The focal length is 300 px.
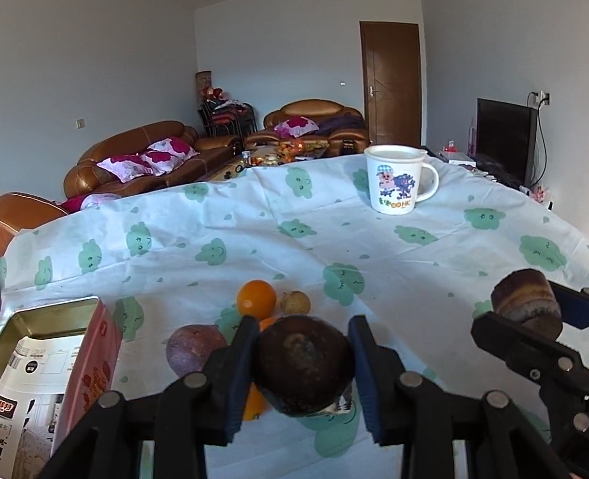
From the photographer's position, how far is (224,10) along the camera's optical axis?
360.7 cm

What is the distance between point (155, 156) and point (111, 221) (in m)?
2.536

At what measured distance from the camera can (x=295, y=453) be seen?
153 millimetres

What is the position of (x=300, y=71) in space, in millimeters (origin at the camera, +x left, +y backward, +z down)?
(-74, -3954, -2542)

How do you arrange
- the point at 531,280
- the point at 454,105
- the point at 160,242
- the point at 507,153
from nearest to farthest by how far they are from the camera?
the point at 531,280 → the point at 160,242 → the point at 507,153 → the point at 454,105

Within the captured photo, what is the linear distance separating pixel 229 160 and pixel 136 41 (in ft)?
6.863

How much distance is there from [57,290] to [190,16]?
515.4cm

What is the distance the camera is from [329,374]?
94 mm

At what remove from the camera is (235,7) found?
3.563 meters

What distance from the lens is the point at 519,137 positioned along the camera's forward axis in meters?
1.235

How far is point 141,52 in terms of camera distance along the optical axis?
282.6 centimetres

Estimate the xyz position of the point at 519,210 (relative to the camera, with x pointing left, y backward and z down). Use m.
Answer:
(-0.320, -0.330, -0.045)

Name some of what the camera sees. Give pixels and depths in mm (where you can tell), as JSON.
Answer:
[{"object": "small tan fruit", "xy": [296, 302], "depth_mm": 259}, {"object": "dark brown round fruit", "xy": [305, 366], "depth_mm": 94}, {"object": "purple fruit", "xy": [194, 347], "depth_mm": 187}, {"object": "open pink tin box", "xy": [30, 395]}]

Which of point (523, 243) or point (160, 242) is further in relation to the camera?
point (160, 242)

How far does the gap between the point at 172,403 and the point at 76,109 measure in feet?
10.571

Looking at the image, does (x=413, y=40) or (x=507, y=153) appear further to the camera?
(x=413, y=40)

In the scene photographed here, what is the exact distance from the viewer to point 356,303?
0.892 ft

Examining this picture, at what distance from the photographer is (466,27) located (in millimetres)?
2206
